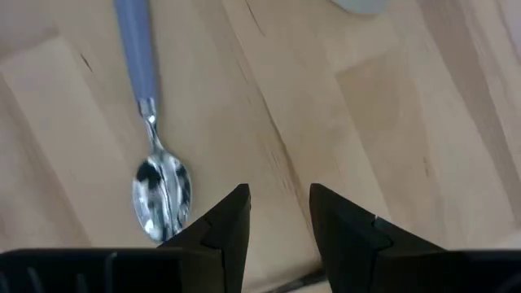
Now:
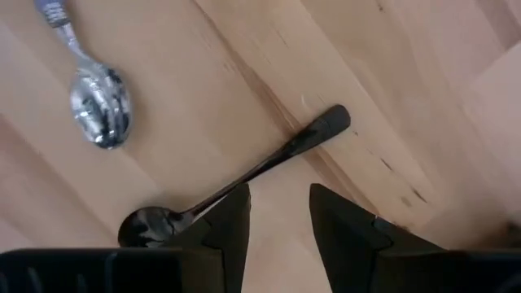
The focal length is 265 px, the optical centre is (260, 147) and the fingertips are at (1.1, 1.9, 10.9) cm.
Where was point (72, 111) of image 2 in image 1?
[132, 195]
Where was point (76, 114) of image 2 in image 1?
[135, 199]
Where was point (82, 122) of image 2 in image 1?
[141, 211]
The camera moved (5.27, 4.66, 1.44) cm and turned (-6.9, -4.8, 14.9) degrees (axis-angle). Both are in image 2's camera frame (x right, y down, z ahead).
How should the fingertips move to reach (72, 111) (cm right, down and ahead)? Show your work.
Match in image 1: (132, 195)
Lens distortion: small
With the camera's turn undone = (132, 195) rotated by (6.9, 4.8, -14.9) degrees = (172, 189)
Shift in x = 172 - 72 = 100 px
Pixels from centre = 172 - 260 = -88 px
Depth = (focal length * move right - pixels from centre * move ahead) / shift = (265 * 5.27 - (-88) * 1.44) / 100 = (1396.55 - (-126.72)) / 100 = 1523.27 / 100 = 15.2 cm
Right of the camera: about -10.9 cm
Down from the camera: about -2.2 cm
Offset = (right, down, depth) - fingertips = (-10.9, -2.2, 15.2) - (1.1, 1.9, 10.9) = (-12.0, -4.1, 4.3) cm
Would closing now pinch that exact spot? no
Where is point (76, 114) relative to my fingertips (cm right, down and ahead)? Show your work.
Match in image 1: (135, 199)
Lens distortion: small
With the camera's turn undone = (135, 199) rotated by (6.9, 4.8, -14.9) degrees = (176, 191)
Shift in x = 176 - 76 = 100 px
Pixels from centre = 176 - 260 = -84 px
Depth = (focal length * move right - pixels from centre * move ahead) / shift = (265 * 5.27 - (-84) * 1.44) / 100 = (1396.55 - (-120.96)) / 100 = 1517.51 / 100 = 15.2 cm
Right of the camera: about -10.7 cm
Down from the camera: about -2.0 cm
Offset = (right, down, depth) - fingertips = (-10.7, -2.0, 15.2) - (1.1, 1.9, 10.9) = (-11.8, -3.9, 4.3) cm
Would closing now pinch that exact spot? no
